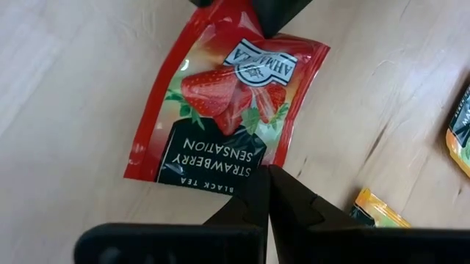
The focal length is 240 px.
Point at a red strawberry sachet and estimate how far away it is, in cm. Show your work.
Pixel: (236, 76)
Edges: (193, 187), (258, 24)
Span in the image = √((258 - 193)² + (187 - 24)²) = 175 px
Real span ≈ 8.1 cm
Distance from the camera = focal length · real span / span in the image = 240 · 8.1 / 175 = 11.1 cm
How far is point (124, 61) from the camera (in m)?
0.10
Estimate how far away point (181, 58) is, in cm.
10.5
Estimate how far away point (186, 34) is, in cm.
10.6
